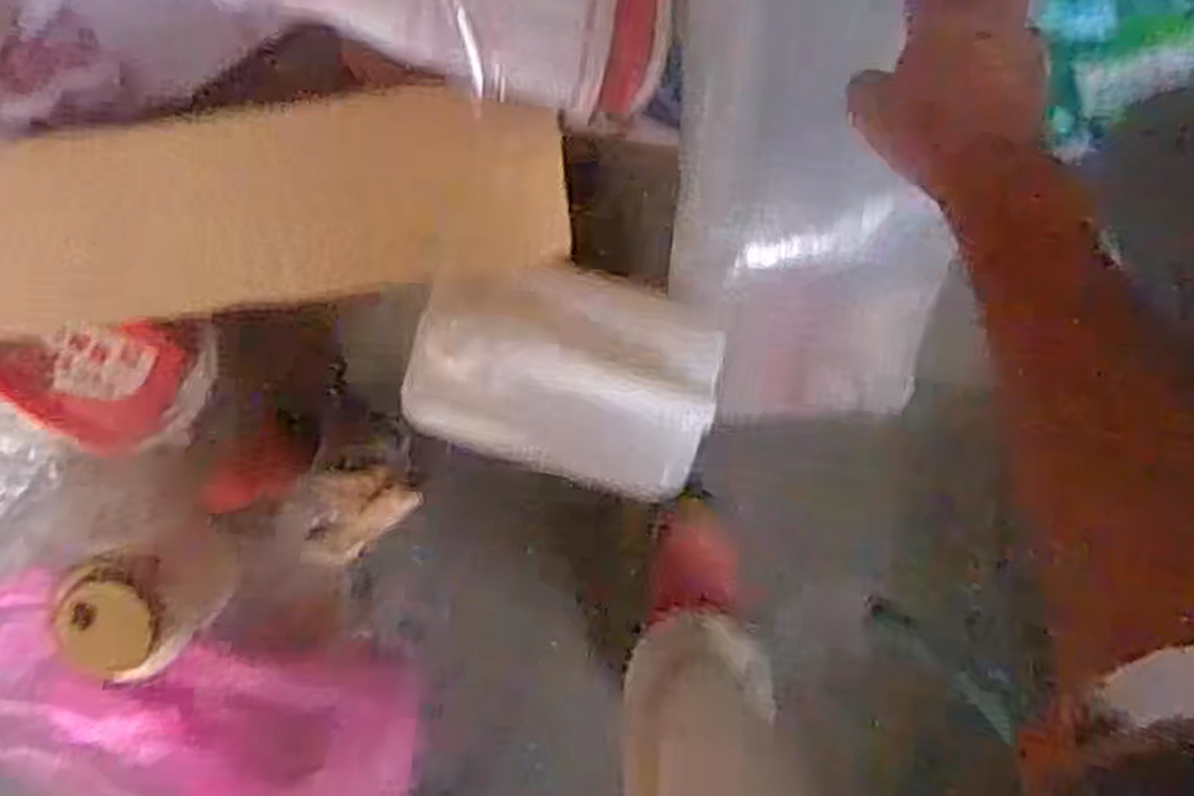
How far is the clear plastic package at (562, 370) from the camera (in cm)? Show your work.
Edges: (417, 324), (716, 417)
Real span ≈ 25.9 cm
Apparent span = √((716 - 417)² + (417 - 324)²) = 313 px
Focal length ≈ 990 px
Depth = focal length · real span / apparent span = 990 · 25.9 / 313 = 81.9 cm
